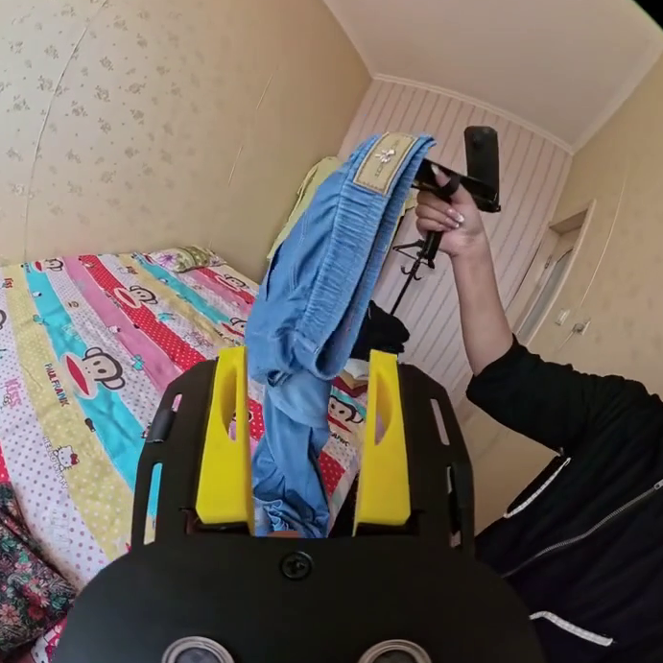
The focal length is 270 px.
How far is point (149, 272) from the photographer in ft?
3.97

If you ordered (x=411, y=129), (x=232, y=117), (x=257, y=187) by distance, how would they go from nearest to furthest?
(x=232, y=117), (x=257, y=187), (x=411, y=129)

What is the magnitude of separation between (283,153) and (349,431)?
216.1 cm

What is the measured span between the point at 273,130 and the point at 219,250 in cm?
103.1

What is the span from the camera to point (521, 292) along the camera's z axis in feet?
7.71

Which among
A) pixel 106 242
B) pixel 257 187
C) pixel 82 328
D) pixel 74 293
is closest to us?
pixel 82 328

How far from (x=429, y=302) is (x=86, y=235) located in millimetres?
2741

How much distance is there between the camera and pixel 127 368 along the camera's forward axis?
0.62 metres

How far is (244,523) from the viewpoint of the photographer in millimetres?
55

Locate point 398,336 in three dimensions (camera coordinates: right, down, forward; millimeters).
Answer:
(258, 16, 1025)

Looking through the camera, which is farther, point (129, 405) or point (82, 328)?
point (82, 328)

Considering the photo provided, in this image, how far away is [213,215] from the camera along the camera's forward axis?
1.71 meters

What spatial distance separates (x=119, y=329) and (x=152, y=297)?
0.31 metres

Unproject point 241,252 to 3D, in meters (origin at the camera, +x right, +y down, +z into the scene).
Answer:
(-0.751, -0.677, 2.166)

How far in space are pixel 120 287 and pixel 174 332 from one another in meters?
0.43

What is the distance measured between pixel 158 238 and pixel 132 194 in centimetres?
34.5

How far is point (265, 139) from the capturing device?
5.616 feet

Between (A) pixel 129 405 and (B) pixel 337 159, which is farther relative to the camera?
(B) pixel 337 159

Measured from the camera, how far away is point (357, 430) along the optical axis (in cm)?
84.0

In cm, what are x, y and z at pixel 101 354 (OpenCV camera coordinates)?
(-67.3, 5.3, 61.2)

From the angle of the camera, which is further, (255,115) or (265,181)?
(265,181)

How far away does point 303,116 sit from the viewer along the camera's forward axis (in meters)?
1.88

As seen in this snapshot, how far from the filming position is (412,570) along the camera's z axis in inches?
1.63
